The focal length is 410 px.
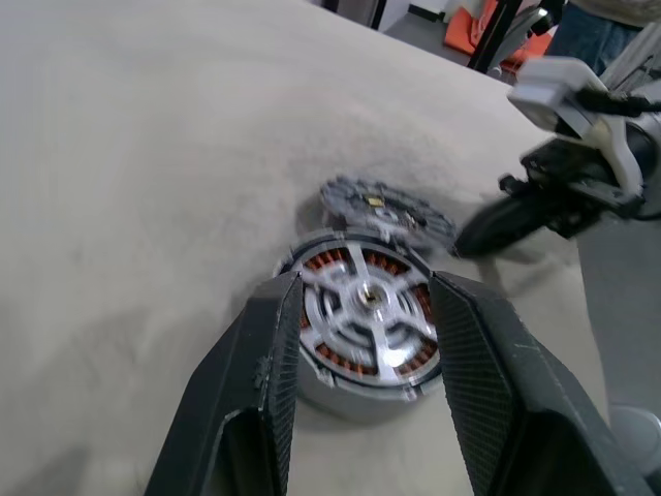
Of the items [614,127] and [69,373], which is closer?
[69,373]

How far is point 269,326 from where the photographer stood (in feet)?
0.243

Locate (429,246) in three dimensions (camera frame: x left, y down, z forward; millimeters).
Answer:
(-56, -4, 236)

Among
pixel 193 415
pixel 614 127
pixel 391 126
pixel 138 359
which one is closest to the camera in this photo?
pixel 193 415

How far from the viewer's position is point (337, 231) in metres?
0.217

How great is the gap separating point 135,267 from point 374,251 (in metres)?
0.125

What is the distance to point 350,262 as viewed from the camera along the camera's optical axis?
8.10 inches

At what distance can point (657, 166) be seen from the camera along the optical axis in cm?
24.3

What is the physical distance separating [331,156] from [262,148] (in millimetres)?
57

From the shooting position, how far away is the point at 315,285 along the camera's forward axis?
0.191 m

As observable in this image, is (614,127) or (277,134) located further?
(277,134)

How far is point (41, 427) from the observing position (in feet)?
0.494

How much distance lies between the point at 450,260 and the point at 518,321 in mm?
214

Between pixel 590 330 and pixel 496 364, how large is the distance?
0.257m

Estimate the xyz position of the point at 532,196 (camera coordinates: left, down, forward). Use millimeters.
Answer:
(-134, -38, 270)

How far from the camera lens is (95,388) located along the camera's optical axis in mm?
165

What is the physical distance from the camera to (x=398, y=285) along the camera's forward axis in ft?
0.657
